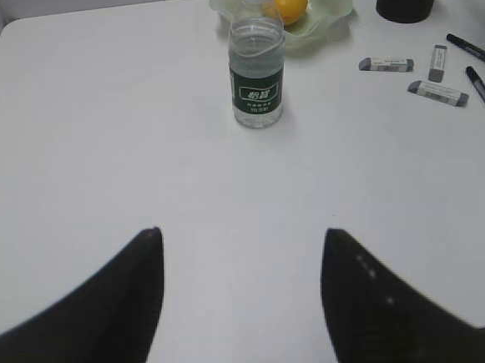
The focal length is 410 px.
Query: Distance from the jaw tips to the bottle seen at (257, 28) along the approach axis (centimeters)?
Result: Roughly 31.3 centimeters ahead of the tips.
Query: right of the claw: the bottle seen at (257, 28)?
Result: yes
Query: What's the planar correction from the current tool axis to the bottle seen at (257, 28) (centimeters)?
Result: Move 2.0 centimeters right and 4.1 centimeters up.
